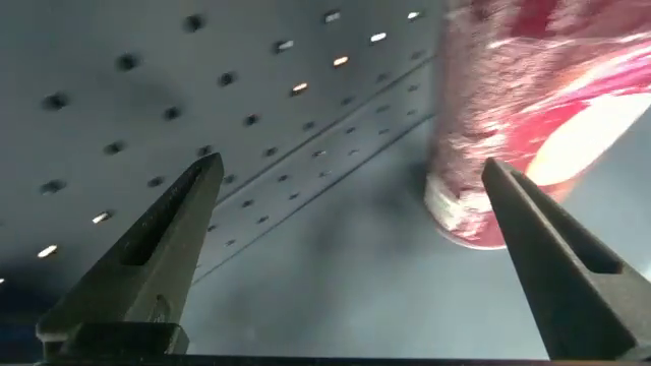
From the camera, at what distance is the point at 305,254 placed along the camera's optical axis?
209 millimetres

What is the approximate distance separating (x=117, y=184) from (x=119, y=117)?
0.103 feet

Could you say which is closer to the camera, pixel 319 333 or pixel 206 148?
pixel 206 148

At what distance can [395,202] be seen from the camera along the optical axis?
21.6 cm

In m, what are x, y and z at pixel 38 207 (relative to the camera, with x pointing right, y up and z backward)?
(-0.105, -0.007, -0.121)

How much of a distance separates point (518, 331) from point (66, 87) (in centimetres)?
21.7

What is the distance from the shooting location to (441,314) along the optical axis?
0.181 metres

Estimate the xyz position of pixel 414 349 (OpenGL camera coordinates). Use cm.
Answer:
(4.6, -8.4, -17.5)

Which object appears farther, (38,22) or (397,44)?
(397,44)

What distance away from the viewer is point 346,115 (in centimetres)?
18.5

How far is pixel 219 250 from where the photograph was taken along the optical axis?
0.664 ft

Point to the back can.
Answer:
(519,121)

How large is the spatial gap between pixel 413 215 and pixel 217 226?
0.118 meters

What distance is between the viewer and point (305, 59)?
0.144 metres

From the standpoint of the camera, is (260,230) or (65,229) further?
(260,230)

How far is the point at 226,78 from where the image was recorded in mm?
129

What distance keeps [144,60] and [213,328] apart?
0.498 feet

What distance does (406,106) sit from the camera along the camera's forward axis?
211 millimetres
